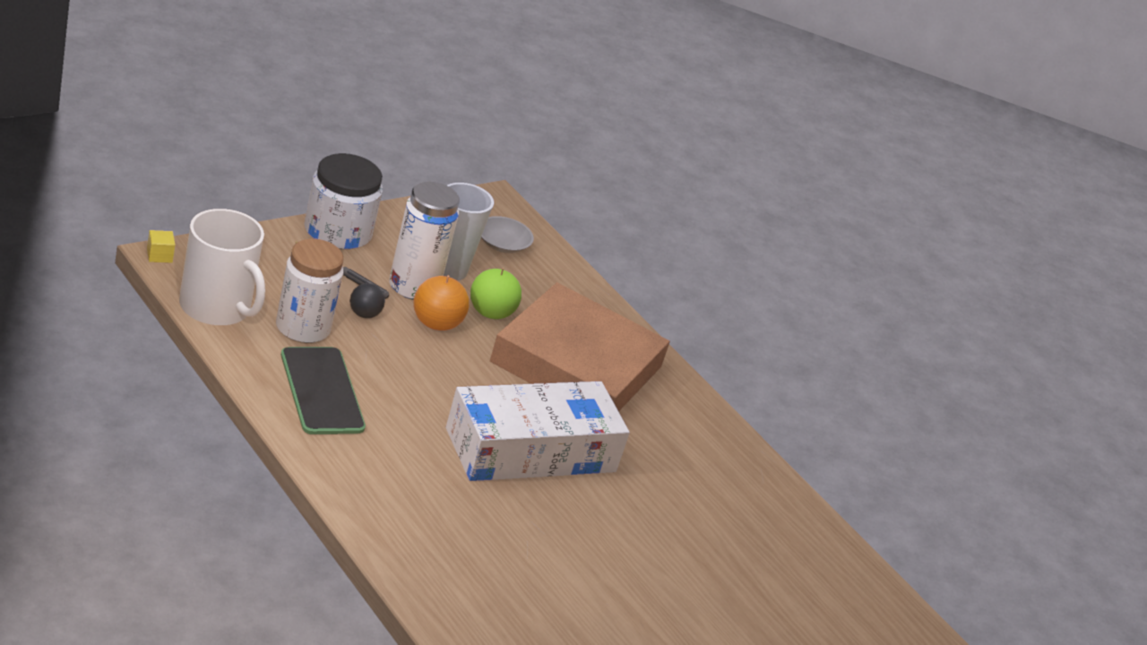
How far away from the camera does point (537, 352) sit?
2.21 metres

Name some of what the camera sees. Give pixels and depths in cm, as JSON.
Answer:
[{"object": "jar", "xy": [310, 290], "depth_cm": 213.9}, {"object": "mug", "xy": [222, 268], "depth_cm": 212.9}]

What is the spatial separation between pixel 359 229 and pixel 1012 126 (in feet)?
9.17

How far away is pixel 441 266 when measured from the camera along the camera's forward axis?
2.29 m

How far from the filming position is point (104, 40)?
13.075 ft

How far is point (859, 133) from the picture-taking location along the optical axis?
177.41 inches

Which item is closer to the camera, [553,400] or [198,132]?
[553,400]

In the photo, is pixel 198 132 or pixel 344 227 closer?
pixel 344 227

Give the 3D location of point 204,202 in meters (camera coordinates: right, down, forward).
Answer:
(-0.711, -0.231, 3.595)

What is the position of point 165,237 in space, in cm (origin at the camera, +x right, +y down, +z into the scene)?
(-49.1, -10.2, 224.1)

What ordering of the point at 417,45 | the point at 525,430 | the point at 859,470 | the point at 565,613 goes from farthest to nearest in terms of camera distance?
the point at 417,45 > the point at 859,470 > the point at 525,430 > the point at 565,613

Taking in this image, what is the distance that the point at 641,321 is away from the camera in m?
2.40

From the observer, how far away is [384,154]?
3896 millimetres

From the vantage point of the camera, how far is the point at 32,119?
3678 mm

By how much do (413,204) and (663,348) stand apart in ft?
1.16

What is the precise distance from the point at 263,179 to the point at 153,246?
1.50 meters

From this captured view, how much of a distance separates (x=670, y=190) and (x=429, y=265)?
184.5cm

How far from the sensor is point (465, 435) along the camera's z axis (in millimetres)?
2073
